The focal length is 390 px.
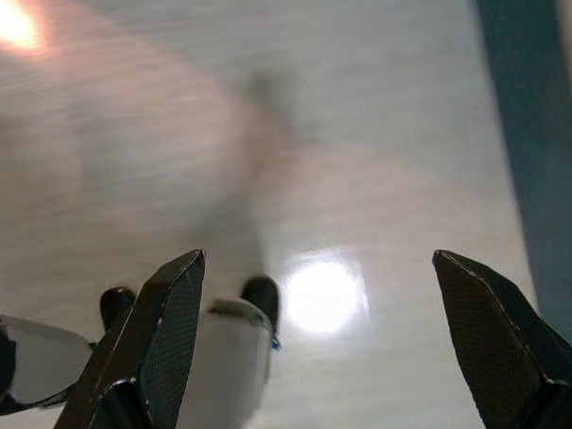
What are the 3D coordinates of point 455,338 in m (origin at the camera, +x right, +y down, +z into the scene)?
(0.043, 0.031, 0.097)

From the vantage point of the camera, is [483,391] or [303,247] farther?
[303,247]

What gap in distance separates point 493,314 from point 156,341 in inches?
2.70

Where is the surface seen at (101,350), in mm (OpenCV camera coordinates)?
(-35, 25, 72)

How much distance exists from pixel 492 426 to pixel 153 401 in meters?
0.07

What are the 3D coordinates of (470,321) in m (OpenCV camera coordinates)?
(0.043, 0.025, 0.090)

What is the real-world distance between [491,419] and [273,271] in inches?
20.74

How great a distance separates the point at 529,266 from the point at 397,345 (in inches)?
9.22

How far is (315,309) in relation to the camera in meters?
0.59

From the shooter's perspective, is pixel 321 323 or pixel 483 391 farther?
pixel 321 323

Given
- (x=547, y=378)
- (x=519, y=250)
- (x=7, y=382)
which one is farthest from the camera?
(x=519, y=250)

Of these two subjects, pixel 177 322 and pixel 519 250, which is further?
pixel 519 250

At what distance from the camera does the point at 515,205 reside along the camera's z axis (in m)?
0.58

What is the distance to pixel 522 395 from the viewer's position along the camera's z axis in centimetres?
7.0

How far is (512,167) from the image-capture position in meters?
0.57

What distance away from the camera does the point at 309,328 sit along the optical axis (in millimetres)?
594

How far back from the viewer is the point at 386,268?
23.19 inches

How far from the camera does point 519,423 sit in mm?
72

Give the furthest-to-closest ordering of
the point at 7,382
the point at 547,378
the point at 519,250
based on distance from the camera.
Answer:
the point at 519,250, the point at 7,382, the point at 547,378

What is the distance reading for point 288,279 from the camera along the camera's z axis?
0.60 meters

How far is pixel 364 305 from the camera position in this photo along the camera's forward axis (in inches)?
23.18

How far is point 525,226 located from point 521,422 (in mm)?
605

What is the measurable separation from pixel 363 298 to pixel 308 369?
5.48 inches
